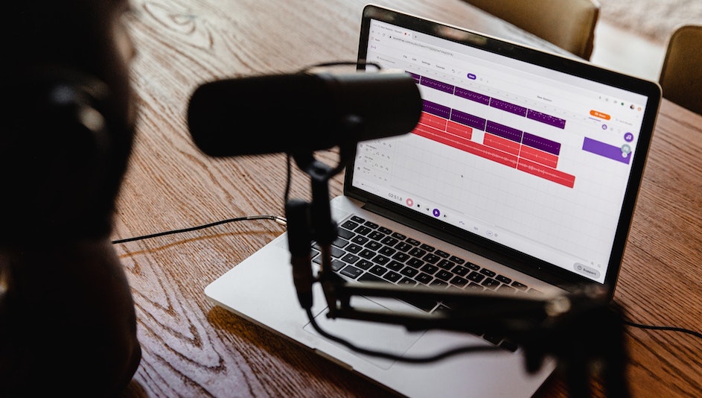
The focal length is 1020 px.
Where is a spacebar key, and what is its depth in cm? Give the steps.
Position in the image: (410, 301)
Edge pixels: (361, 275), (433, 308)
Size in pixels = √((433 − 361)² + (308 − 275)²) = 79 px
Real size ≈ 7.7 cm
Distance from the camera = focal length × real size ÷ size in pixels = 1020 × 7.7 ÷ 79 = 99.4 cm
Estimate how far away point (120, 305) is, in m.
0.86
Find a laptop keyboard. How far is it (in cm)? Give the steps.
Position in the image: (411, 264)
Edge pixels: (313, 247), (536, 291)
Size in pixels = √((536 − 313)² + (291 − 247)²) = 227 px
Real size ≈ 23.5 cm
Distance from the camera = focal length × real size ÷ size in pixels = 1020 × 23.5 ÷ 227 = 105.6 cm
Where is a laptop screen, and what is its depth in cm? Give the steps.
Position in the image: (510, 147)
Edge pixels: (360, 59), (633, 207)
Size in pixels = √((633 − 360)² + (207 − 59)²) = 311 px
Real size ≈ 31.1 cm
Distance from the camera = focal length × real size ÷ size in pixels = 1020 × 31.1 ÷ 311 = 102.0 cm
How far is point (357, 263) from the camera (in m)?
1.05
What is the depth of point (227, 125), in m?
0.72
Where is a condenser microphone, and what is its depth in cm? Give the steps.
Position in the image: (301, 112)
Edge pixels: (187, 121), (420, 100)
Size in pixels = √((420 − 187)² + (121 − 100)²) = 234 px
Real size ≈ 16.8 cm
Distance from the camera = focal length × real size ÷ size in pixels = 1020 × 16.8 ÷ 234 = 73.2 cm
